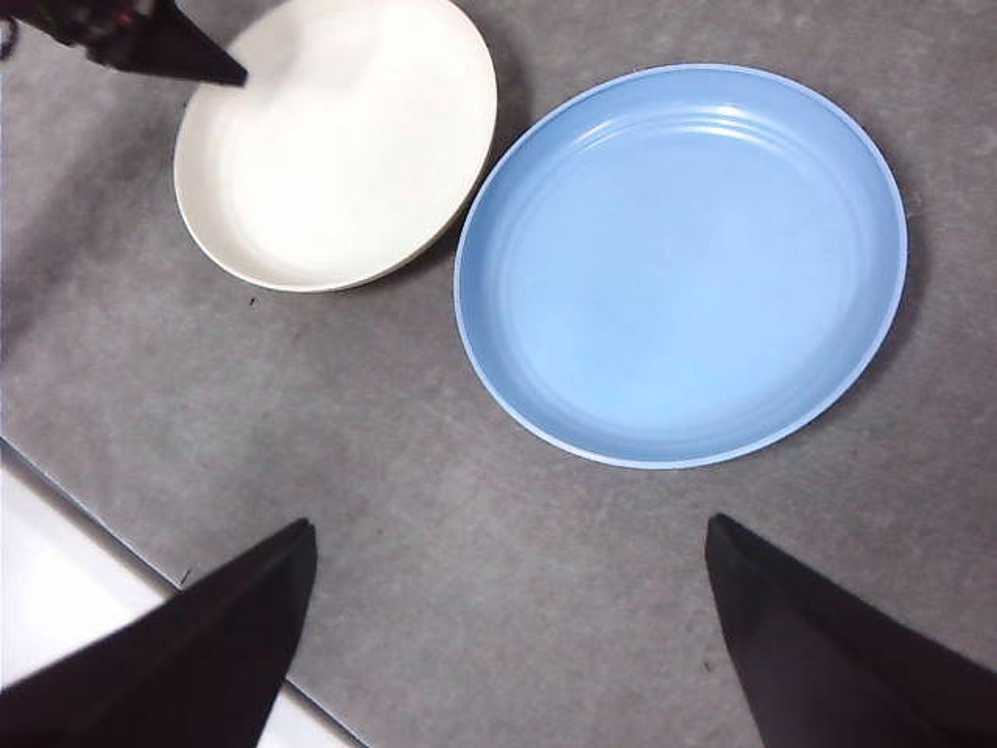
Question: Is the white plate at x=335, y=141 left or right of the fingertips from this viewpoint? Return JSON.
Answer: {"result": "left"}

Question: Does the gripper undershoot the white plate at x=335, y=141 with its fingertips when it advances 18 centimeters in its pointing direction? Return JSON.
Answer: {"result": true}

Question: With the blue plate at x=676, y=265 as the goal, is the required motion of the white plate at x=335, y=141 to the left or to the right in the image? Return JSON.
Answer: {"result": "right"}

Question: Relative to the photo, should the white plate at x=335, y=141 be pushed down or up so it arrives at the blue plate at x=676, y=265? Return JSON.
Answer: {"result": "down"}

